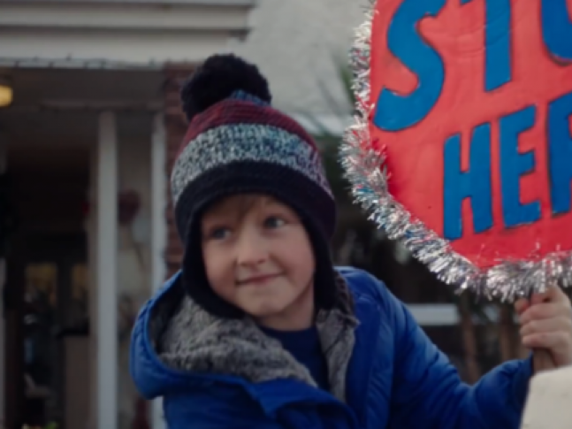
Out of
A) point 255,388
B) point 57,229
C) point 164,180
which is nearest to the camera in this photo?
point 255,388

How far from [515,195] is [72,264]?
480 inches

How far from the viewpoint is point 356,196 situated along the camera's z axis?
1.98 metres

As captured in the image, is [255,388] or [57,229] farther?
[57,229]

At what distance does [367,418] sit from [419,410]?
18 cm

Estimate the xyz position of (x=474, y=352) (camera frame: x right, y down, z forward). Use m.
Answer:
(1.10, 0.81, 6.13)

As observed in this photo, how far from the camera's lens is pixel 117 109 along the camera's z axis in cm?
622

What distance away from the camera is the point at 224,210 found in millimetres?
1810

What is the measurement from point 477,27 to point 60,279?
39.4ft

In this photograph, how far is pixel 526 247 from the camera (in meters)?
1.63

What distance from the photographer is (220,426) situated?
1729 millimetres

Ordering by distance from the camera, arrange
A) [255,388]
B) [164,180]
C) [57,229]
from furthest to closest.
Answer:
[57,229] > [164,180] > [255,388]

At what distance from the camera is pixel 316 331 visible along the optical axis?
1.90 meters

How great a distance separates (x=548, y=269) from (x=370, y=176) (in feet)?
1.53

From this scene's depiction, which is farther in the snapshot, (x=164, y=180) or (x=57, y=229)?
(x=57, y=229)

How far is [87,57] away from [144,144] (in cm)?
103

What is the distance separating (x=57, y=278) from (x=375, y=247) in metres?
7.94

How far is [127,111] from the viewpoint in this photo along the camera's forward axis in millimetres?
6226

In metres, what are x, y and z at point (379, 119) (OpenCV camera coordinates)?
(0.18, -0.18, 1.98)

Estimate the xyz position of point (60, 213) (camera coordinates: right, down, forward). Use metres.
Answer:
(-2.42, -0.01, 11.44)

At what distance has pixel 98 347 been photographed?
20.4 ft

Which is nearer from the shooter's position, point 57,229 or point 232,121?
point 232,121

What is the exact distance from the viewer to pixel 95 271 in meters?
6.72
